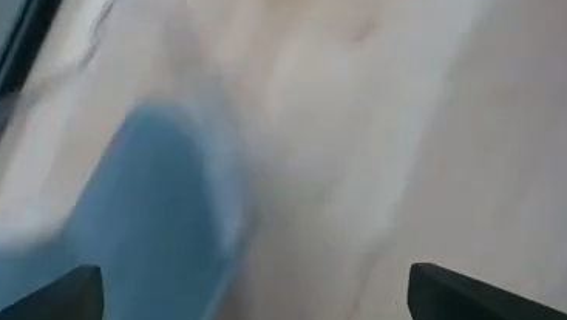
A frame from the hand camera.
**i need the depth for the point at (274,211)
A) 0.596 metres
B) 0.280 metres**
B

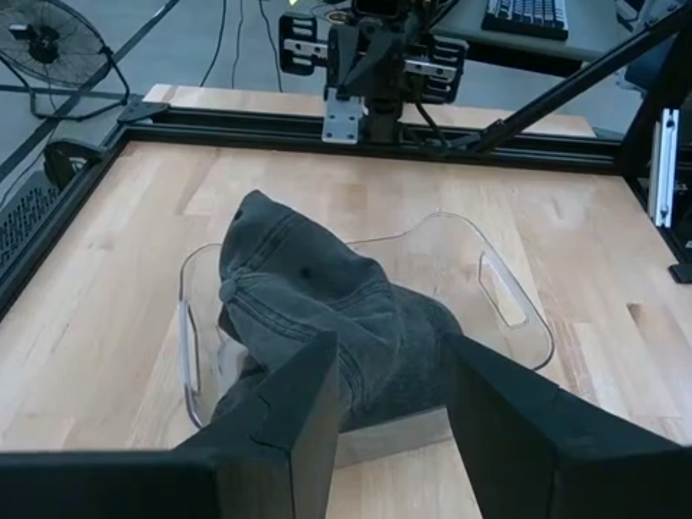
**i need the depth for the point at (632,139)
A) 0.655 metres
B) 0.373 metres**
A

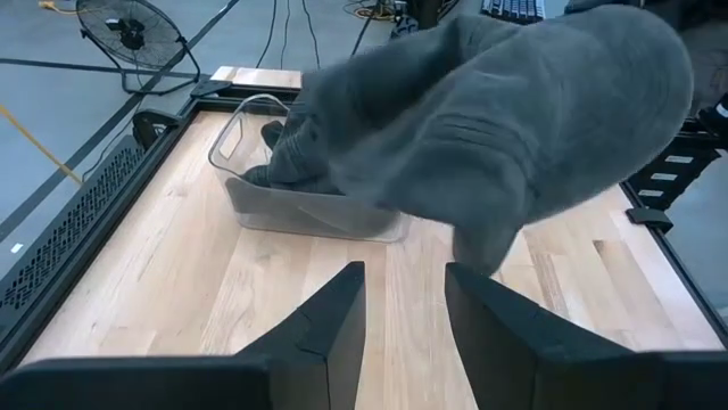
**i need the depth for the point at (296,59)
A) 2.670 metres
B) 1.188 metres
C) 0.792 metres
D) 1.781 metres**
A

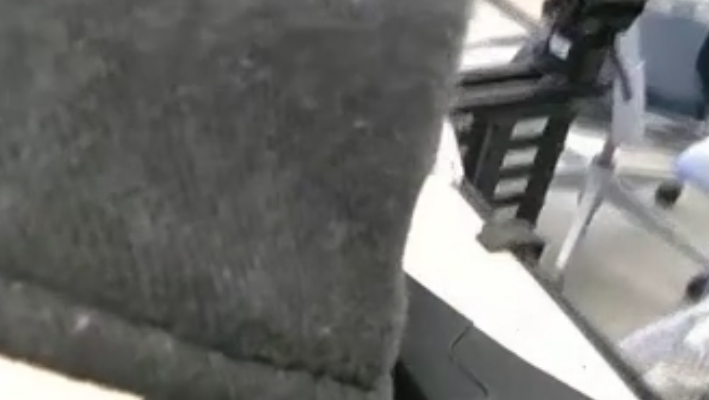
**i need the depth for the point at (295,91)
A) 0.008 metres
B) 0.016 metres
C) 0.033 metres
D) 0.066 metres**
D

